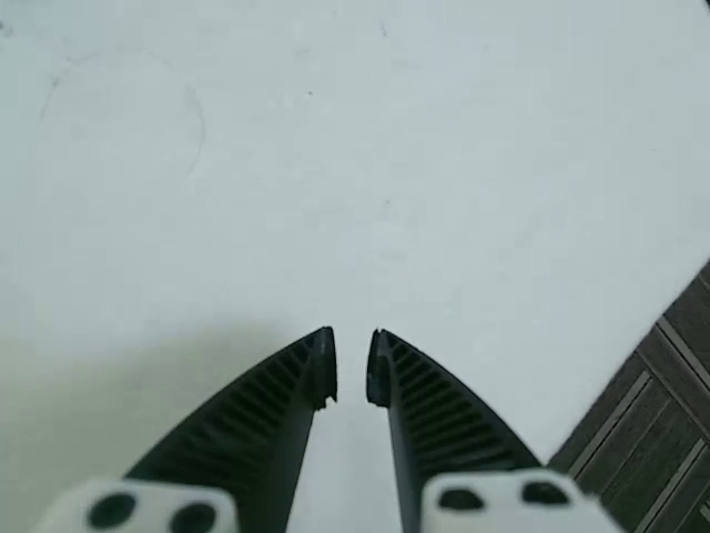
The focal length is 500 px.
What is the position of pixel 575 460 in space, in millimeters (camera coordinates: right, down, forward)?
(378, 350, 910)

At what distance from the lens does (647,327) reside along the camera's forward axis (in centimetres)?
18.2

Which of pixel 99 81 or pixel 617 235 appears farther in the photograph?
pixel 617 235

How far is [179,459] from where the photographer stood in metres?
0.084

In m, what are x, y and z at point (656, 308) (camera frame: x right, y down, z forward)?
(0.105, 0.015, 0.183)

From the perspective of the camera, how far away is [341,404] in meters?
0.156

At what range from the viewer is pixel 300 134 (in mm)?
149

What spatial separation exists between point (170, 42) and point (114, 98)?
0.022 metres

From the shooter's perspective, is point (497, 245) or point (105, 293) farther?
point (497, 245)

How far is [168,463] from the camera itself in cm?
8.3

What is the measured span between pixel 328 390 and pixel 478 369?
6.5 centimetres

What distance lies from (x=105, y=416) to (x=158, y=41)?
10.5 cm

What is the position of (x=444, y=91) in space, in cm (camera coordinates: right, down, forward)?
(2.5, -5.6, 16.0)

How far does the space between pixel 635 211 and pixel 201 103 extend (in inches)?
5.90

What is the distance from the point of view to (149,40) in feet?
0.452

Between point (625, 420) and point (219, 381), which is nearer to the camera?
point (219, 381)

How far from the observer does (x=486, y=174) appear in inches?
6.50

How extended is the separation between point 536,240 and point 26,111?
0.510 feet

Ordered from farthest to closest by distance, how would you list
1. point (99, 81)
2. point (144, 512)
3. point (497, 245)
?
point (497, 245) > point (99, 81) > point (144, 512)

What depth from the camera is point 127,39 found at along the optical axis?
136mm

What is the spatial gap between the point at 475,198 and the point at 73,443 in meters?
0.139

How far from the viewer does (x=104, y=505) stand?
0.235ft

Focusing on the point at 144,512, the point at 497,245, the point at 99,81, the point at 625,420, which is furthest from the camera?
the point at 625,420
